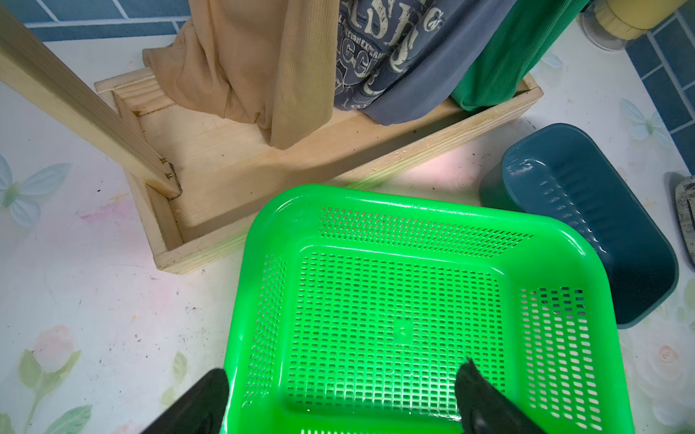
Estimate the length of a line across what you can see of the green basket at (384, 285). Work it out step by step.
Physical size ≈ 36.4 cm
Edges: (234, 309), (613, 309)
Apparent size = 613 − 234 = 379 px
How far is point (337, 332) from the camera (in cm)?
30.0
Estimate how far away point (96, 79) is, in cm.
35.2
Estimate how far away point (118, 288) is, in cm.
29.3
